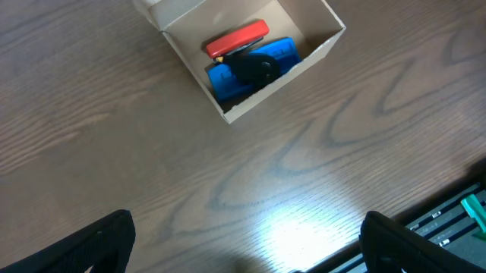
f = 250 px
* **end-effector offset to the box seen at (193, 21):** Left 71 millimetres, then up 66 millimetres, then forward 306 millimetres.
